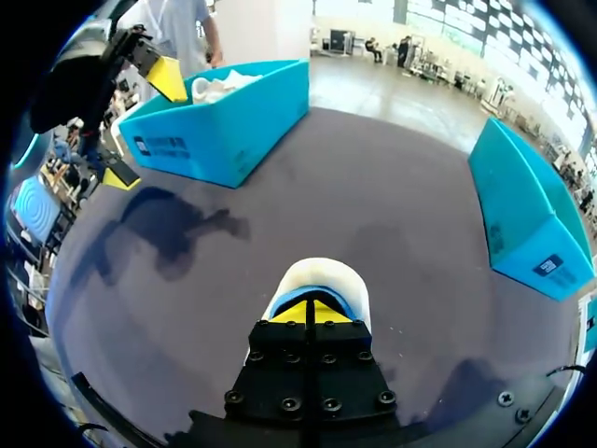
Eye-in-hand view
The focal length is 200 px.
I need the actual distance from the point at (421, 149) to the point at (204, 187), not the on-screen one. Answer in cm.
Estimated: 42.4 cm.
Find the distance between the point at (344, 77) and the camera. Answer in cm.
Close to 314.3 cm.
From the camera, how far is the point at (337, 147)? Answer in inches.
The point at (337, 147) sits about 13.2 in away.
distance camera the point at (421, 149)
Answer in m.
Approximately 0.345 m.
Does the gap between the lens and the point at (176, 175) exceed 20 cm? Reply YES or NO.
YES
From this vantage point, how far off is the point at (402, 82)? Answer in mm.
3375 mm, roughly.
